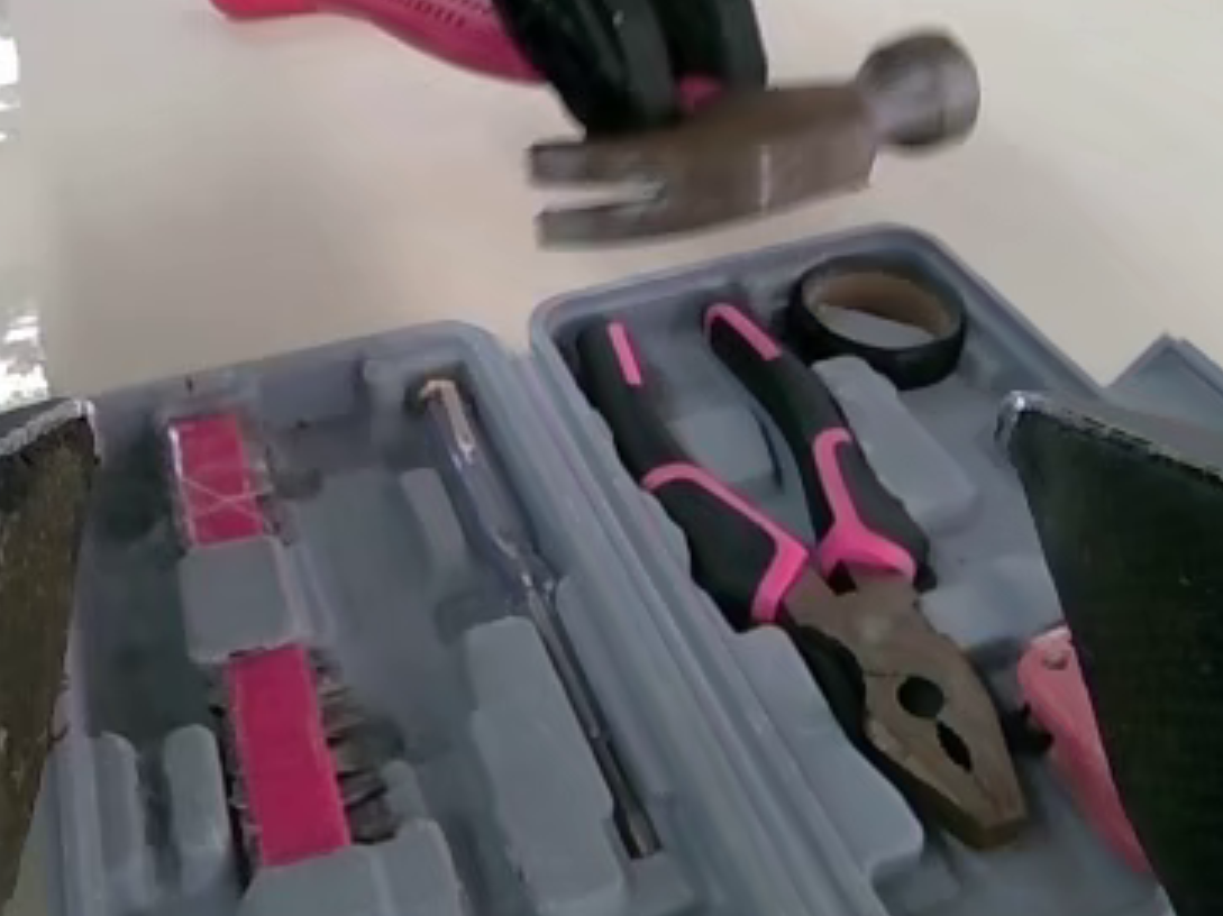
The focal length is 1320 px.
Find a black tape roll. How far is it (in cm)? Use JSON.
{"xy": [870, 284], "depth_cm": 34.3}
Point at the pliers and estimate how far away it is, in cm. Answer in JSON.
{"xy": [901, 681], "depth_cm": 24.4}
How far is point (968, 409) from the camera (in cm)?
31.1
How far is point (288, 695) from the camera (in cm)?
25.3
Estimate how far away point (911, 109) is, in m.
0.217
